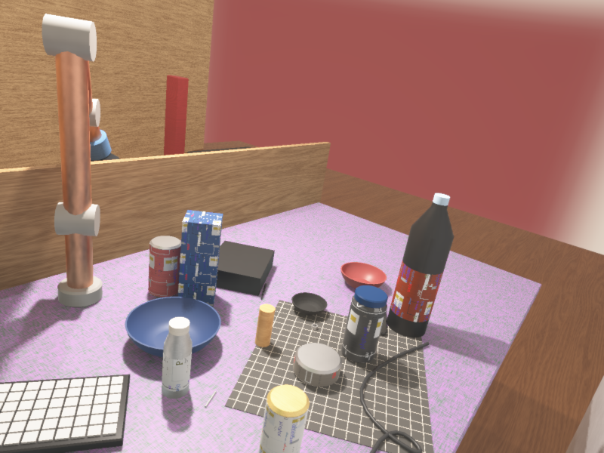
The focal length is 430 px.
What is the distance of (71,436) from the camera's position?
1.875 feet

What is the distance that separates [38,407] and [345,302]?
0.65m

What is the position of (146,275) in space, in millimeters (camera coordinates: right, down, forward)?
(-365, 116, 1011)

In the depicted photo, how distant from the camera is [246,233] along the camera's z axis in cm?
134.0

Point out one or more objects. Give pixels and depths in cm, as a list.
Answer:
- bottle [177, 359]: 65.0 cm
- bowl [158, 316]: 83.9 cm
- box [243, 267]: 102.3 cm

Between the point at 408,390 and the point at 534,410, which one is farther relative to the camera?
the point at 534,410

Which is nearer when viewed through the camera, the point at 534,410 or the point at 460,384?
the point at 460,384

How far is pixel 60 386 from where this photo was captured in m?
0.64

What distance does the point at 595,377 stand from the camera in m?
2.30

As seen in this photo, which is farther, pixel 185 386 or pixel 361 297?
pixel 361 297

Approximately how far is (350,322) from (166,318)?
0.36 m

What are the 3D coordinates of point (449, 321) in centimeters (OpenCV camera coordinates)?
(35.2, 22.6, 103.1)

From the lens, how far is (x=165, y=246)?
2.935ft

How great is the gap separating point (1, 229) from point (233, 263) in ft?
1.54

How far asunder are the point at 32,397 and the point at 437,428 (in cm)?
61.7

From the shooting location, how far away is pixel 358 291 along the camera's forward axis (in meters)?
0.80

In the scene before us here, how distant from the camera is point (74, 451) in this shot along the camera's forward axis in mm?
566

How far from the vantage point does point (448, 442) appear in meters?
0.68
